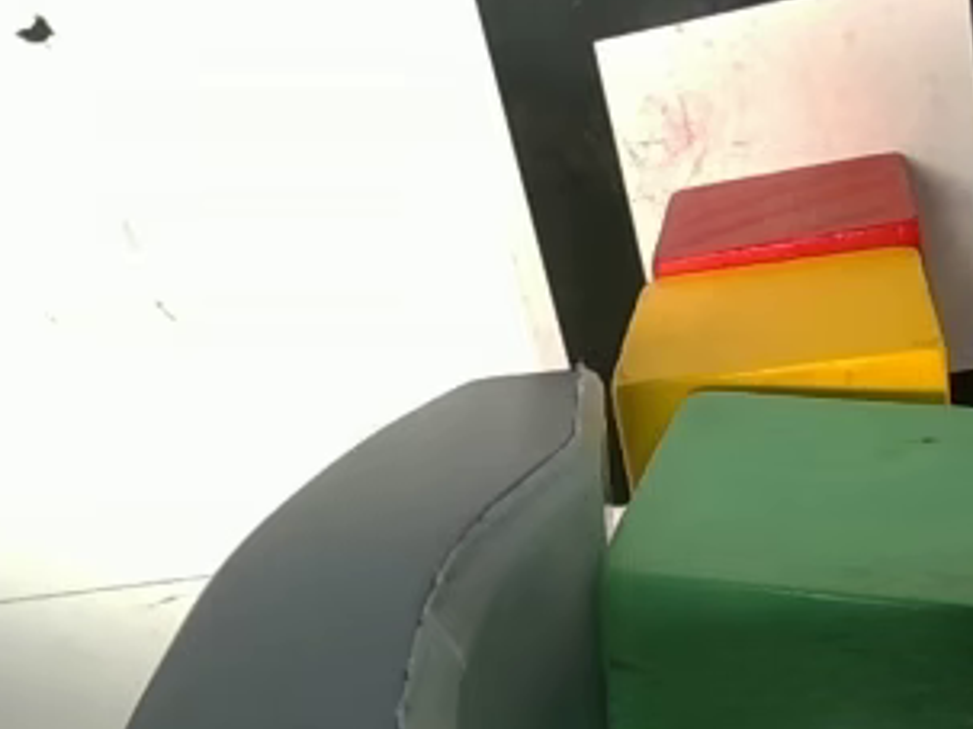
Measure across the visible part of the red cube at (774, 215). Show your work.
True size ≈ 4.0 cm
Endpoints: (663, 230), (918, 197)
Size in the image = √((918 − 663)² + (230 − 197)²) = 257 px
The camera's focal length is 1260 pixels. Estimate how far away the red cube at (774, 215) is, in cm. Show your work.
Depth = focal length × true size ÷ size in the image = 1260 × 4.0 ÷ 257 = 19.6 cm
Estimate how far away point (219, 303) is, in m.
0.245
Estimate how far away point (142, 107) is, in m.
0.228
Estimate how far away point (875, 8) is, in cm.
20.3
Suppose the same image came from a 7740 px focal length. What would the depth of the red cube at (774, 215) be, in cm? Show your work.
Depth = focal length × true size ÷ size in the image = 7740 × 4.0 ÷ 257 = 120.5 cm
